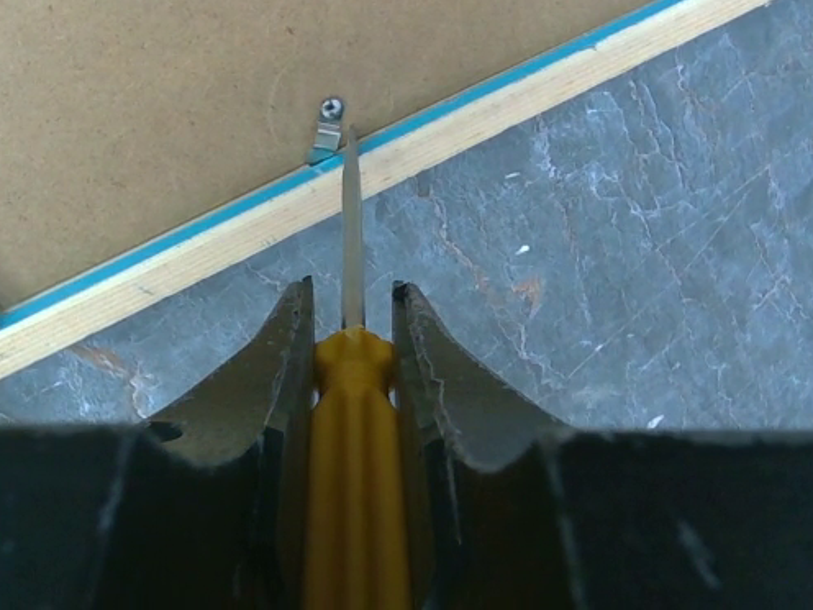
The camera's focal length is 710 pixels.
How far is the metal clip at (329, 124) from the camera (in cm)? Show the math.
Physical size: about 2.0 cm
Endpoints: (321, 161), (336, 98)
Size in pixels = sqrt((336 - 321)^2 + (161 - 98)^2) = 65 px
Distance from the camera = focal length * physical size / size in pixels = 710 * 2.0 / 65 = 21.8 cm
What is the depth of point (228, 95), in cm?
20.2
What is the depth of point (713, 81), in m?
0.27
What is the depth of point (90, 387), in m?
0.24
